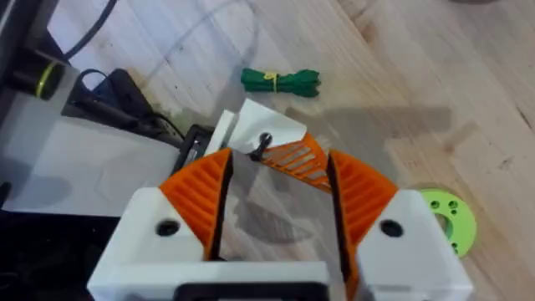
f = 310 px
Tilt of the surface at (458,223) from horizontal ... 0°
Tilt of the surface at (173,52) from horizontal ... 0°
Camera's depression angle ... 75°
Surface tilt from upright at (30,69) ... 53°
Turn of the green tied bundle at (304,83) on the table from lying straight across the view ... 7°
